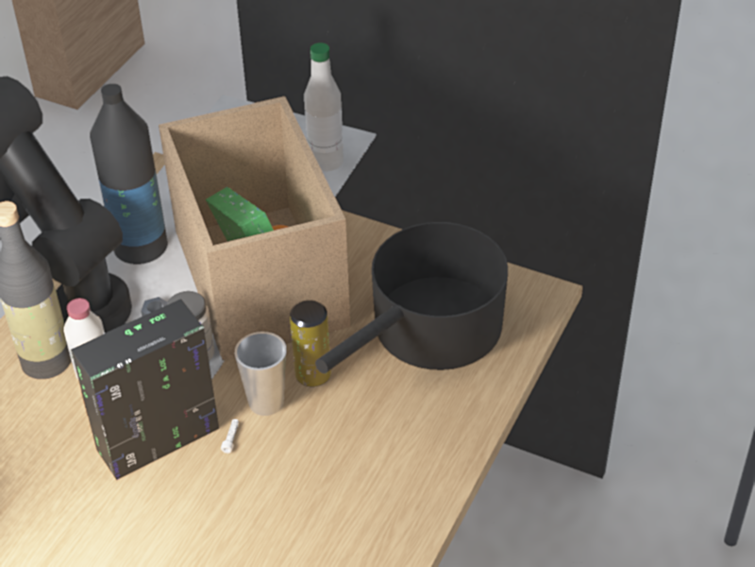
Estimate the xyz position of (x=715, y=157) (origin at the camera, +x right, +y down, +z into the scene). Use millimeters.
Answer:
(908, -338, 3718)

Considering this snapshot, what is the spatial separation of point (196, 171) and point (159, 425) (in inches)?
18.36

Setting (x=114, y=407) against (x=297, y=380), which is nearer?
(x=114, y=407)

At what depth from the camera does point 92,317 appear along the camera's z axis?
1964 millimetres

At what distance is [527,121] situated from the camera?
2.412m

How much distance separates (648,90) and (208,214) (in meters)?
0.744

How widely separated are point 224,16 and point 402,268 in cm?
229.7

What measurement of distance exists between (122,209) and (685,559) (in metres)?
1.409

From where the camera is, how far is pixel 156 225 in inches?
85.33

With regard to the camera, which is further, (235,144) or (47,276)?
(235,144)

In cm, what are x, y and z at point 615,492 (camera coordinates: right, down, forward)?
(50.6, 44.4, 294.3)

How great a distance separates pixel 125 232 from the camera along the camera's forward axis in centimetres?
215.3

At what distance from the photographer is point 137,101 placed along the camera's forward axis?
12.909 ft

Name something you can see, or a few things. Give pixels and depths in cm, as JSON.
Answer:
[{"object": "pot", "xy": [433, 286], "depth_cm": 215.2}, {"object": "box", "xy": [147, 387], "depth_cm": 182.4}]

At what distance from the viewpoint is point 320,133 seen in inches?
90.44

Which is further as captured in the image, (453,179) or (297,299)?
(453,179)

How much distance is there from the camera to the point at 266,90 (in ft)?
8.692

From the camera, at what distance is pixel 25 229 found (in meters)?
3.562
